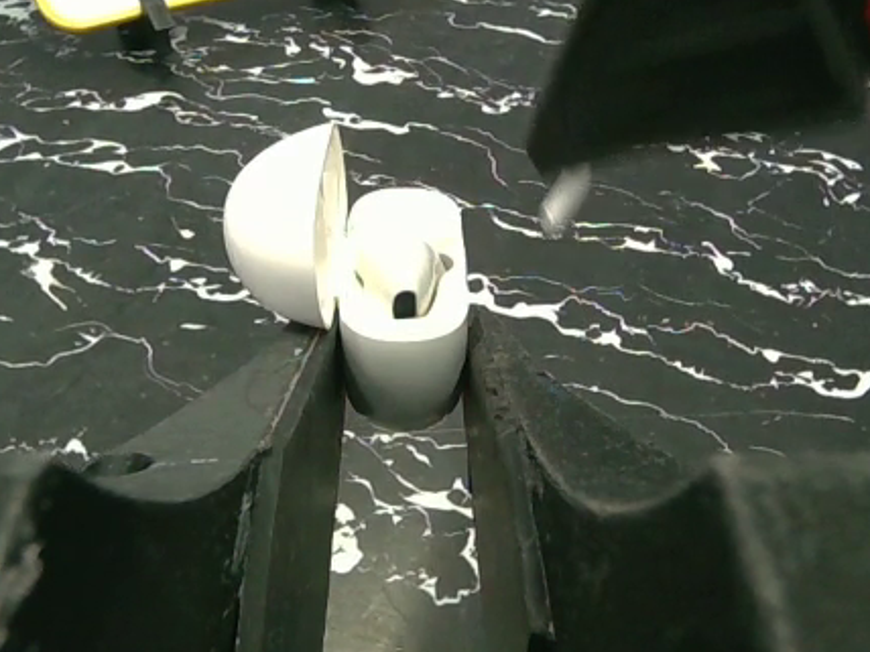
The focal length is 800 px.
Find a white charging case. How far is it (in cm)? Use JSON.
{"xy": [291, 230], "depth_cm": 11.7}
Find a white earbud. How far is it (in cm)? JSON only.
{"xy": [399, 271], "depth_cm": 12.7}
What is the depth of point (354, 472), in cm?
28.8
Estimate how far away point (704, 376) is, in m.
0.329
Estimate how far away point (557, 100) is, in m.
0.191
